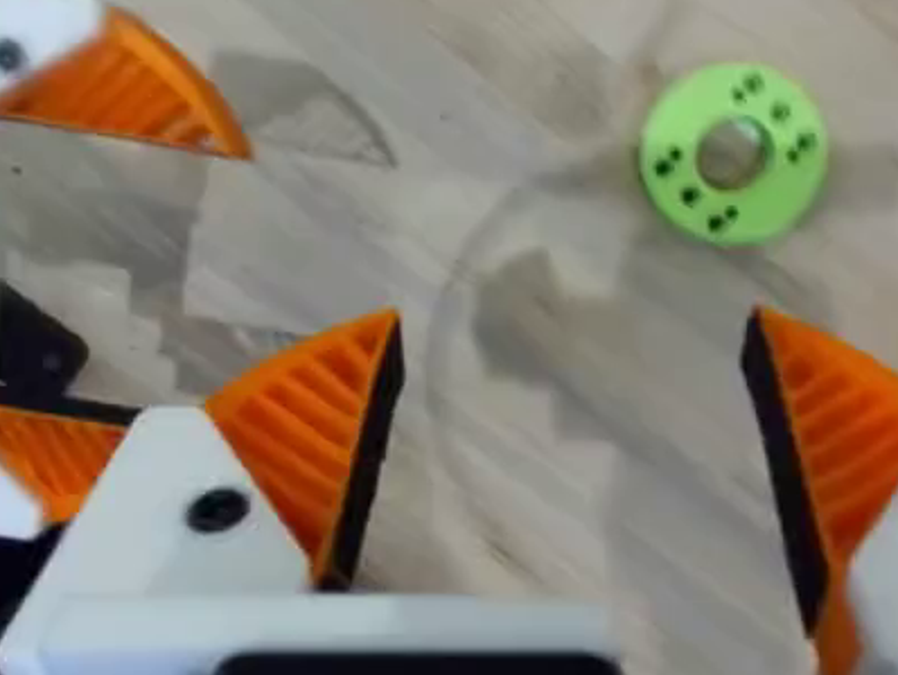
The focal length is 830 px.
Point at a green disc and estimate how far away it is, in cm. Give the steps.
Location: (734, 154)
Opposite edges: (693, 235), (776, 70)
Size in pixels = sqrt((776 - 693)^2 + (235 - 70)^2) = 185 px
Real size ≈ 8.7 cm
Distance = focal length * real size / size in pixels = 830 * 8.7 / 185 = 39.0 cm
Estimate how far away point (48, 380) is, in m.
0.437
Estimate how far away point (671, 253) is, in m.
0.425
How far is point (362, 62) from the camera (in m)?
0.416
